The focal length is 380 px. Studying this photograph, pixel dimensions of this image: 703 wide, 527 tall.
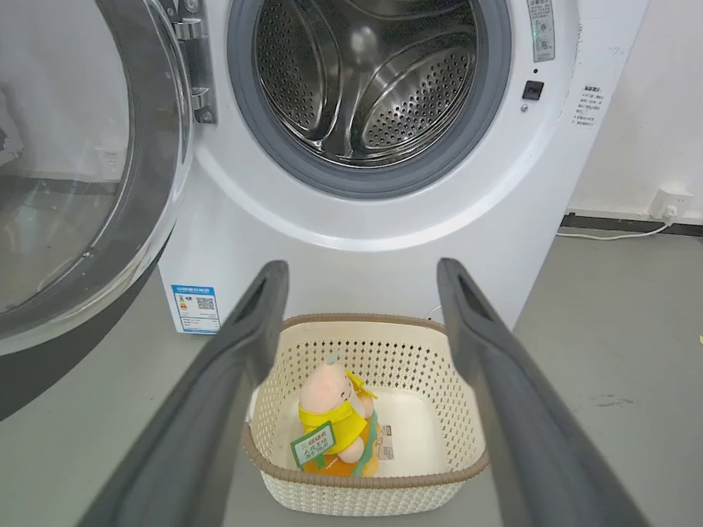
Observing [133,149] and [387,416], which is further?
[387,416]

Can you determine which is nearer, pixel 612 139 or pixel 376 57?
pixel 376 57

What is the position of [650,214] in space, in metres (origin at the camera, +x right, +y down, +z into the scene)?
(0.938, -0.154, 1.106)

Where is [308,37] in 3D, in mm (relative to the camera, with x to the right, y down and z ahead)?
(-87, -448, 723)

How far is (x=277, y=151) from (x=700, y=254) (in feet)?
4.279

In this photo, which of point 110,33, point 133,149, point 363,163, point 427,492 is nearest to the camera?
point 110,33

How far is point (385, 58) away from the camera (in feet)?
2.469

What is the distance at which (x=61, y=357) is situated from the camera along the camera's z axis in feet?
1.131

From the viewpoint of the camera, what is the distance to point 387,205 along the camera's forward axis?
1.786 feet

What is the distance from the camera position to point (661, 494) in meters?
0.521

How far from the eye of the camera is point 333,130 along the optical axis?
82.6 centimetres

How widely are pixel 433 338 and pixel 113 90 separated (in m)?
0.489

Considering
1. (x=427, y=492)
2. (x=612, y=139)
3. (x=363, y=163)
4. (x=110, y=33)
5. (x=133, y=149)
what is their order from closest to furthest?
(x=110, y=33) < (x=133, y=149) < (x=427, y=492) < (x=363, y=163) < (x=612, y=139)

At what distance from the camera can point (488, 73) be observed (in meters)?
0.436

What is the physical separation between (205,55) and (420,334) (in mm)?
474

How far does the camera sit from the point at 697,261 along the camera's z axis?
3.400ft

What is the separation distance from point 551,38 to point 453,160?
0.592 feet

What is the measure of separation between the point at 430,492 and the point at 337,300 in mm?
308

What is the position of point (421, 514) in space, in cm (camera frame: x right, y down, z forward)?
(9.2, 33.4, 49.9)

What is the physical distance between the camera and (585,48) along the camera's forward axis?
39.9 cm

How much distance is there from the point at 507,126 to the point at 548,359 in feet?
1.580

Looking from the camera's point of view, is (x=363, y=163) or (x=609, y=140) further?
(x=609, y=140)

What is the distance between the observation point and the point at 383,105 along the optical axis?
792 millimetres
